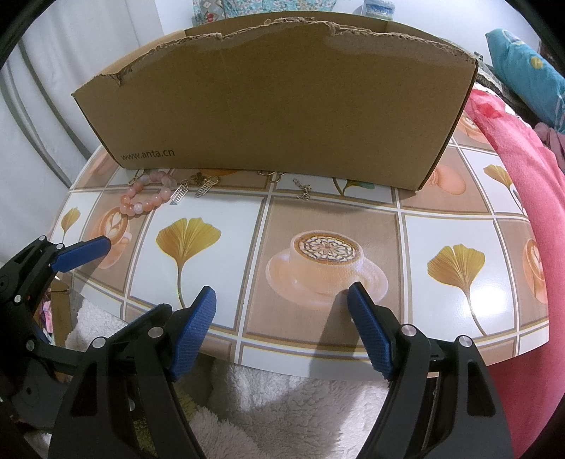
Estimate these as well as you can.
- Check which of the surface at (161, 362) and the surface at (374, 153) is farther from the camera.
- The surface at (374, 153) is the farther one.
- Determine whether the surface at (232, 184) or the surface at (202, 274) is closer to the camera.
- The surface at (202, 274) is nearer the lens.
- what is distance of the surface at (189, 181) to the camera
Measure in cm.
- Close to 16.8 cm.
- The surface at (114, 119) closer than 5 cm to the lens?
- no
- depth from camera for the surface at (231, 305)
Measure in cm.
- Roughly 12.1 cm.
